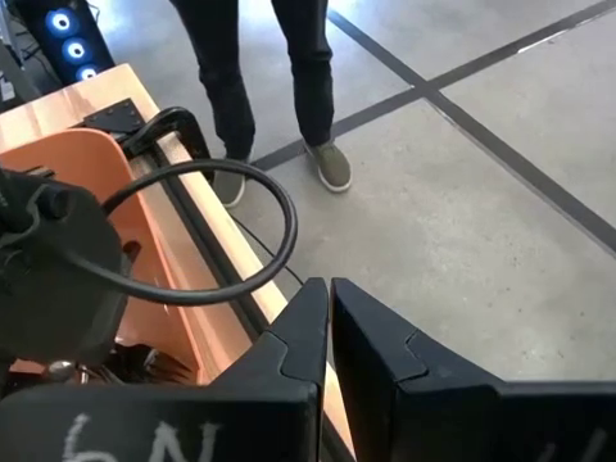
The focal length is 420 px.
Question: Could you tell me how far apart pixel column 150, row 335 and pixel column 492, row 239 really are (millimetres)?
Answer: 1253 mm

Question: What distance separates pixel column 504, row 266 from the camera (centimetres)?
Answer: Maybe 131.2 cm.

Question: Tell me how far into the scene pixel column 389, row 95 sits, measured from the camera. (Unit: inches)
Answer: Looks like 71.1 in.

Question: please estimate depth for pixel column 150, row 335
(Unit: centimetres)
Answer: 35.2 cm, roughly.

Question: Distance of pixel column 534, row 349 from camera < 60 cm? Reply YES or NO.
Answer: NO

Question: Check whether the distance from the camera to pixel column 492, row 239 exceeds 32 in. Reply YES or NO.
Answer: YES

